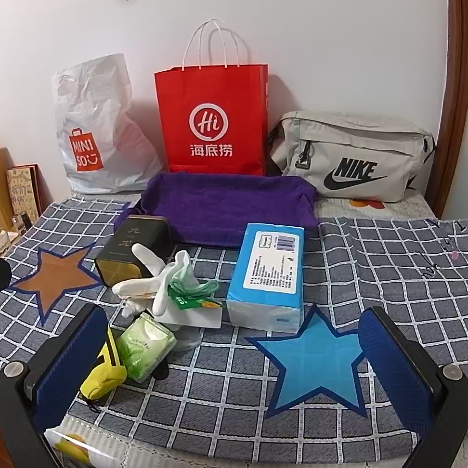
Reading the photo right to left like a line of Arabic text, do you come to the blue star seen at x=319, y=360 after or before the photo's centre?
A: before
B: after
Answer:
A
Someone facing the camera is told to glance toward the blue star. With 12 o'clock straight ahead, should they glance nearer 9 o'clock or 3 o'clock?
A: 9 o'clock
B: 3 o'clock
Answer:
A
